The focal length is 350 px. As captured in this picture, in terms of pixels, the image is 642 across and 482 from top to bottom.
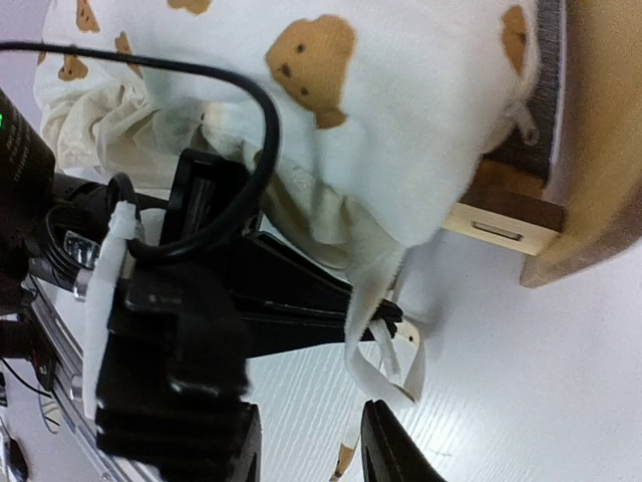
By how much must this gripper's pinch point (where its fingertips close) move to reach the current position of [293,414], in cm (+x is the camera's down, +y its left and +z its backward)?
(7.2, 1.4, -13.5)

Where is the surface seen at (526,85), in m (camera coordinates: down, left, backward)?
(-0.051, -0.069, -0.090)

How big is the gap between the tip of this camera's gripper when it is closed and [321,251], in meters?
0.061

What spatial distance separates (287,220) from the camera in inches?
5.26

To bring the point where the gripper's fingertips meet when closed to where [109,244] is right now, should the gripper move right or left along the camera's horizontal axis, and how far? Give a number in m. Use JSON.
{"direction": "left", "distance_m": 0.046}

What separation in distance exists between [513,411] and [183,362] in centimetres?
20.2

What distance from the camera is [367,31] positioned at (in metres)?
0.086

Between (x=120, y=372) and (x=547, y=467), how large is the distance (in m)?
0.233

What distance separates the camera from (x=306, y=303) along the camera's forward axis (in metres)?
0.130

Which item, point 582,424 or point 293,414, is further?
point 293,414

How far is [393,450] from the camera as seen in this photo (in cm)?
6.6

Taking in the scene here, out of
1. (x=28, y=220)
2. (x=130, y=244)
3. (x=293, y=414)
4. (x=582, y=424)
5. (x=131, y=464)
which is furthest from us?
(x=131, y=464)

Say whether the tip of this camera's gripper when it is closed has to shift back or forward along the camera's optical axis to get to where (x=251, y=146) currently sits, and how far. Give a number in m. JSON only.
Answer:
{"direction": "forward", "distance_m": 0.035}

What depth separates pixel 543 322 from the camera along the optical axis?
0.555ft

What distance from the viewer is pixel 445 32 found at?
0.082 m

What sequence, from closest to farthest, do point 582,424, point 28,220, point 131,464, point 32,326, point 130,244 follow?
1. point 130,244
2. point 28,220
3. point 582,424
4. point 131,464
5. point 32,326

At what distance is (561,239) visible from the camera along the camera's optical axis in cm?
9.4

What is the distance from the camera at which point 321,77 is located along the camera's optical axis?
0.316 feet

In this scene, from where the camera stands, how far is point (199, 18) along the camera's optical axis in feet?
0.362

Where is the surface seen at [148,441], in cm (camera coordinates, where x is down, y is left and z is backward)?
(3.1, 2.6, -4.4)

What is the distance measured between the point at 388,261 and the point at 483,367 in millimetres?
123

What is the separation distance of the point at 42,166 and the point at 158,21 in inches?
3.20

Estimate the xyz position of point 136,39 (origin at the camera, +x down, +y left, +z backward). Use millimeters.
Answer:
(-104, 91, -140)

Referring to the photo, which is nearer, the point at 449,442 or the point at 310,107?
the point at 310,107

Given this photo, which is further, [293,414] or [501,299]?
[293,414]

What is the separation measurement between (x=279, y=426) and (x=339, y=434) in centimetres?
4.8
